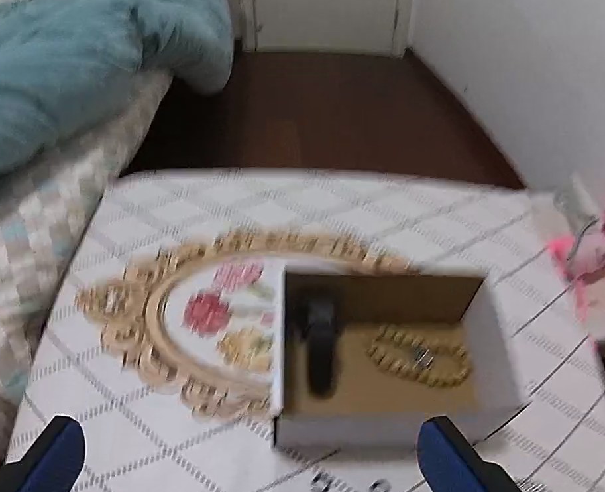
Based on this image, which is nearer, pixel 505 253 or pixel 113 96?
pixel 505 253

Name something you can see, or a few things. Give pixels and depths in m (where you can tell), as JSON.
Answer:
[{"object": "black watch", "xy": [321, 337], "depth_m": 0.293}, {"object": "gold bead bracelet", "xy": [421, 359]}, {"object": "open white cardboard box", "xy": [497, 361], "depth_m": 0.288}]

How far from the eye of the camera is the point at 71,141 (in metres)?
0.530

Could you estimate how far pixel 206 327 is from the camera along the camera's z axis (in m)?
0.348

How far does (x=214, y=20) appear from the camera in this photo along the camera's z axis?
113.1 cm

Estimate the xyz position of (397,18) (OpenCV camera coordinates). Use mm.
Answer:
(576, -1317, 2041)

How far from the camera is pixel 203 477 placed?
0.254 metres

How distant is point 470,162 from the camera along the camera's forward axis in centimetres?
143.7

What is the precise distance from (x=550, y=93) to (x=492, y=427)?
1.143m

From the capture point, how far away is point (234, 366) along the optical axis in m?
0.323

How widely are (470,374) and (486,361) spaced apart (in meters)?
0.027

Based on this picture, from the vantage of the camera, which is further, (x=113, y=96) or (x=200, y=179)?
(x=113, y=96)

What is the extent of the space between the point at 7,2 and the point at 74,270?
1759 millimetres

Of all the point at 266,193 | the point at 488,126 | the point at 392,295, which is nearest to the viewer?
the point at 392,295

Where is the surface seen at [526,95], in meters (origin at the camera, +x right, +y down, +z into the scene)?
(0.753, -0.518, 1.143)

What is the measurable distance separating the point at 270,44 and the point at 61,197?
80.06 inches

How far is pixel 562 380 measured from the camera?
1.073ft

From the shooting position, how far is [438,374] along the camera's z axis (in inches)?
12.74
